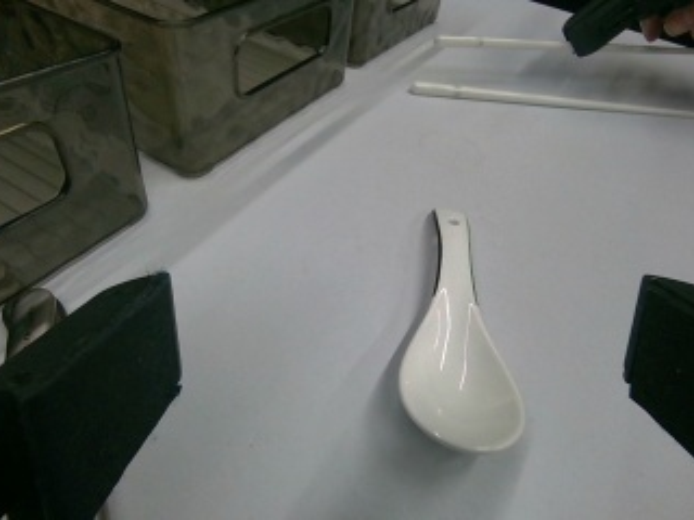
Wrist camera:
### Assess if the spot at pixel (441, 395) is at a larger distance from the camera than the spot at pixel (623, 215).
no

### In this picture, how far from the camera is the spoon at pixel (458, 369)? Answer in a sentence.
Seen from the camera, the spoon at pixel (458, 369) lies at a depth of 17.9 cm.

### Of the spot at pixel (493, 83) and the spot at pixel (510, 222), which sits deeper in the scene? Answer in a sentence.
In terms of distance to the camera, between the spot at pixel (493, 83) and the spot at pixel (510, 222) the larger belongs to the spot at pixel (493, 83).

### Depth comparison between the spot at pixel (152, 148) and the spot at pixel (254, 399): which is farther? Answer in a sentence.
Comparing the spot at pixel (254, 399) and the spot at pixel (152, 148), the more distant object is the spot at pixel (152, 148).

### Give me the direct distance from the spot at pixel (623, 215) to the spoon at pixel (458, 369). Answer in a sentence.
The direct distance between the spot at pixel (623, 215) and the spoon at pixel (458, 369) works out to 16.3 cm.

